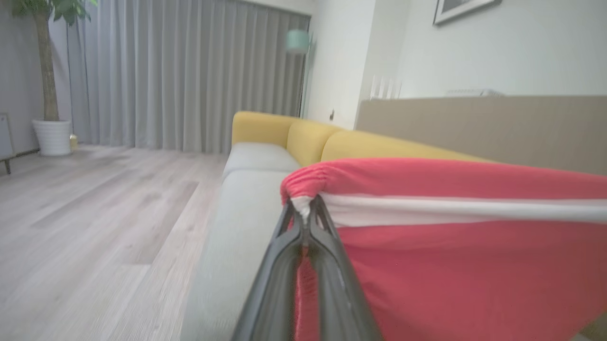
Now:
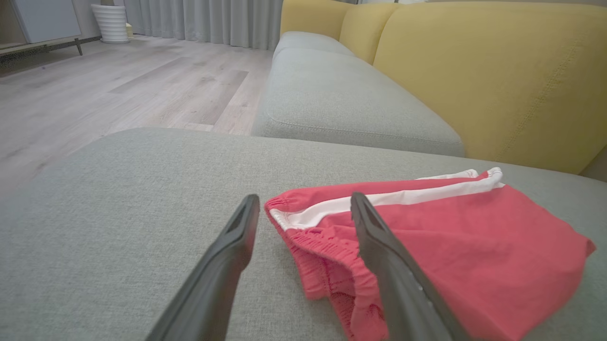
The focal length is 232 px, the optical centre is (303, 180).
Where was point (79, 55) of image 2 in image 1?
[7, 174]
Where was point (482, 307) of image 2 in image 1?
out of view
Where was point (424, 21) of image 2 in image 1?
[356, 154]
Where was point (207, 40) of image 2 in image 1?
[159, 146]
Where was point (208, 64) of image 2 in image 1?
[156, 177]
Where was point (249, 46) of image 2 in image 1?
[202, 151]
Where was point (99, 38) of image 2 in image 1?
[37, 151]
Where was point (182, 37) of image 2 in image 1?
[132, 145]
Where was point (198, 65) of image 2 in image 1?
[145, 179]
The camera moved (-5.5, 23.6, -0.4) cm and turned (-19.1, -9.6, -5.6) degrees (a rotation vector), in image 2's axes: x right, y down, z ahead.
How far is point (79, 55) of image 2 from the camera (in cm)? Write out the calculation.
In image 1: (7, 174)
Lens distortion: too large to triangulate
Estimated depth: about 196.1 cm
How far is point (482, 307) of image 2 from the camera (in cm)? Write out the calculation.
In image 1: out of view, so can't triangulate
Estimated depth: about 15.8 cm
